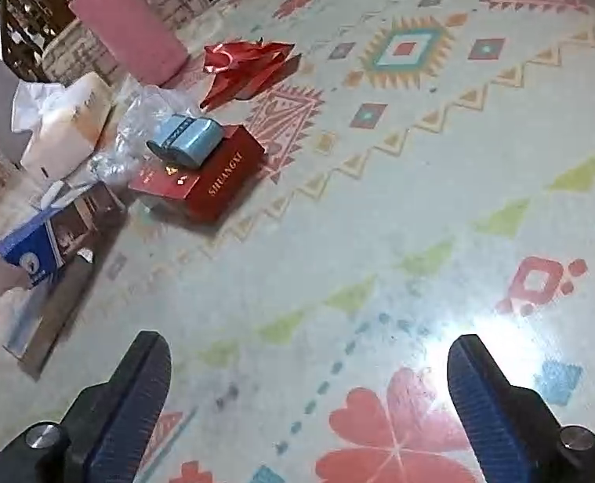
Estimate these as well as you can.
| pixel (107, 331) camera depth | 10.4 in |
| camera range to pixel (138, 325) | 9.7 in |
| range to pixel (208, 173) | 10.0 in |
